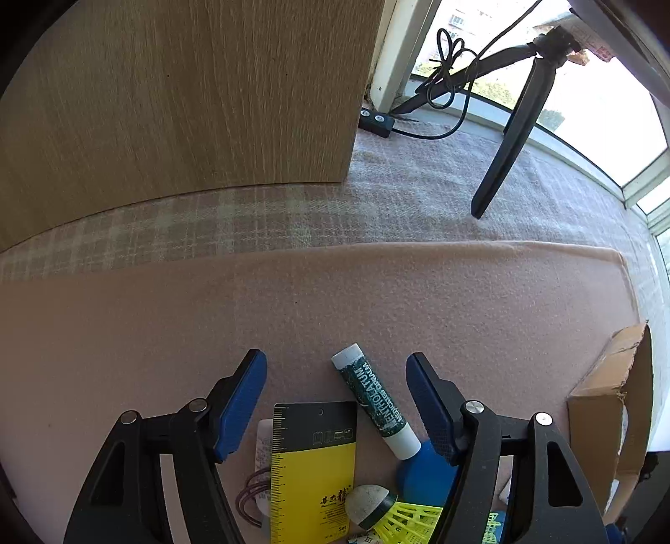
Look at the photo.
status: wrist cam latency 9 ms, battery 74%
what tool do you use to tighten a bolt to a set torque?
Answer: A torque wrench
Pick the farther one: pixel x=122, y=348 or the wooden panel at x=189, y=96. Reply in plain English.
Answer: Between pixel x=122, y=348 and the wooden panel at x=189, y=96, the one lying at greater depth is pixel x=122, y=348.
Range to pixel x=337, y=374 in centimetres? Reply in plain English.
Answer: Pixel x=337, y=374 appears at a camera distance of 13.4 centimeters.
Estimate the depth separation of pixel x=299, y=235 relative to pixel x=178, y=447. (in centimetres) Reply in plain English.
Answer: With pixel x=178, y=447 set to zero depth, pixel x=299, y=235 sits at 10.6 centimeters.
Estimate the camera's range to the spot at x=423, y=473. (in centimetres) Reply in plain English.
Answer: The distance between the lens and the spot at x=423, y=473 is 10.8 centimeters.
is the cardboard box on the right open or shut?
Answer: The cardboard box is open.
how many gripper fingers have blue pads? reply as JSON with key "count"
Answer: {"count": 2}
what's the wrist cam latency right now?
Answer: 9 ms
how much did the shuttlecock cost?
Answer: Can't tell from the photo.
